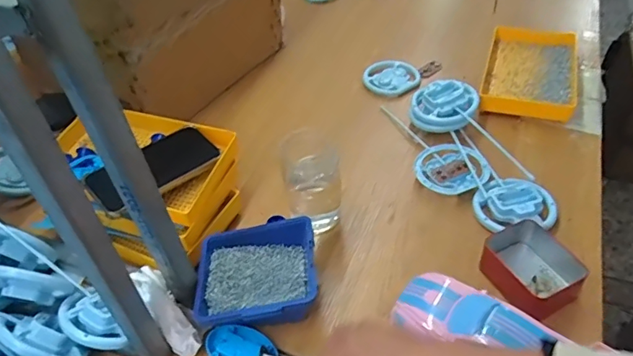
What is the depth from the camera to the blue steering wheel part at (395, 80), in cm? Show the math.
Edges: (362, 78), (421, 78)
Real size across the line of sight ≈ 10.4 cm
Apparent size = 421 - 362 = 59 px
Focal length ≈ 500 px
Distance = focal length * real size / apparent size = 500 * 10.4 / 59 = 88.1 cm
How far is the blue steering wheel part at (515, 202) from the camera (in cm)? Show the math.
Edges: (472, 206), (556, 202)
Real size across the line of sight ≈ 11.0 cm
Apparent size = sqrt((556 - 472)^2 + (206 - 202)^2) = 84 px
Distance = focal length * real size / apparent size = 500 * 11.0 / 84 = 65.5 cm
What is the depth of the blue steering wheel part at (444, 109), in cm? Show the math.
Edges: (410, 105), (479, 105)
Real size across the line of sight ≈ 10.7 cm
Apparent size = 479 - 410 = 69 px
Distance = focal length * real size / apparent size = 500 * 10.7 / 69 = 77.5 cm
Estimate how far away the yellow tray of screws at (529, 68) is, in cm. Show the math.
Edges: (478, 90), (579, 90)
Real size across the line of sight ≈ 16.7 cm
Apparent size = 579 - 478 = 101 px
Distance = focal length * real size / apparent size = 500 * 16.7 / 101 = 82.7 cm
